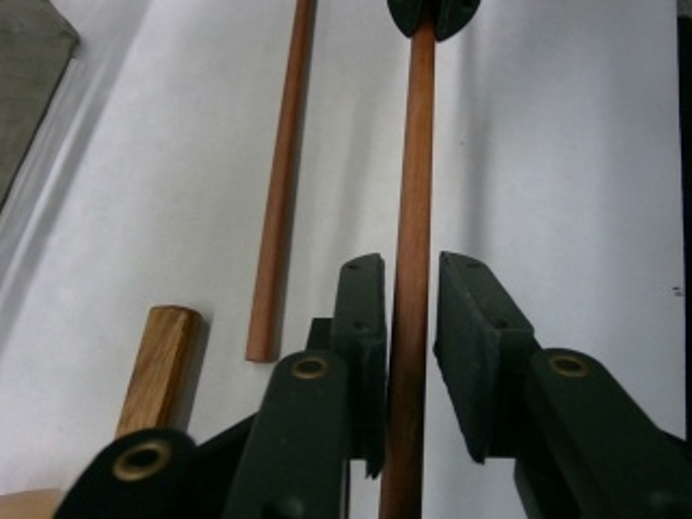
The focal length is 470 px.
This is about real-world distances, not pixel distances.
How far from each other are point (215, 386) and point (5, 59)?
0.146 m

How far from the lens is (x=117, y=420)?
0.498 ft

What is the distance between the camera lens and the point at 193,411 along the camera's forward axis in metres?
0.148

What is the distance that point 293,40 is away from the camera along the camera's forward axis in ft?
0.622

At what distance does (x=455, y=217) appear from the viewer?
154mm

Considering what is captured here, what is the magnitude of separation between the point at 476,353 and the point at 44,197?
0.184m

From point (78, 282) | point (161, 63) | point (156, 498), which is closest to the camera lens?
point (156, 498)

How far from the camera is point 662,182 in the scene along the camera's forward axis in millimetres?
144

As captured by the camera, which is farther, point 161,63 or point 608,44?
point 161,63

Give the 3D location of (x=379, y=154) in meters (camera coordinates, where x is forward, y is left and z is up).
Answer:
(0.167, -0.012, 0.037)

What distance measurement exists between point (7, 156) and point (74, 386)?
95 mm

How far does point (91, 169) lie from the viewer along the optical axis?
0.622 feet

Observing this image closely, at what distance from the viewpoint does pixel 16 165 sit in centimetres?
19.0

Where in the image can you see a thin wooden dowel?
[411, 195]

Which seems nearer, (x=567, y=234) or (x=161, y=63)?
(x=567, y=234)

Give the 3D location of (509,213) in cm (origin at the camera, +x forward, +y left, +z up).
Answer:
(15.0, -5.3, 1.5)

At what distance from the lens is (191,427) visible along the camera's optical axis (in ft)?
0.482

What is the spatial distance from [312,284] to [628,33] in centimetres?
14.7
